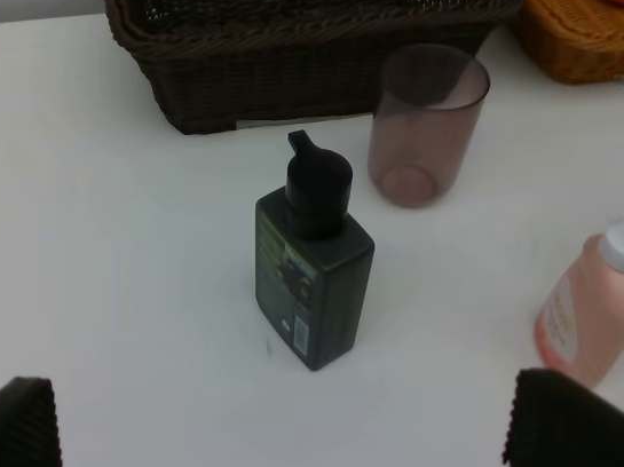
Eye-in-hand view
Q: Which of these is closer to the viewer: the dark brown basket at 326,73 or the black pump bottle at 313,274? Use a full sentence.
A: Of the black pump bottle at 313,274 and the dark brown basket at 326,73, the one nearer the lens is the black pump bottle.
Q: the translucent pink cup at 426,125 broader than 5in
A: no
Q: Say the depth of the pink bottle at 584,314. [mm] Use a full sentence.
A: Seen from the camera, the pink bottle at 584,314 lies at a depth of 369mm.
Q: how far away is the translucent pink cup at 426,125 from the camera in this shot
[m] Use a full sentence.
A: Looking through the camera, the translucent pink cup at 426,125 is about 0.429m away.
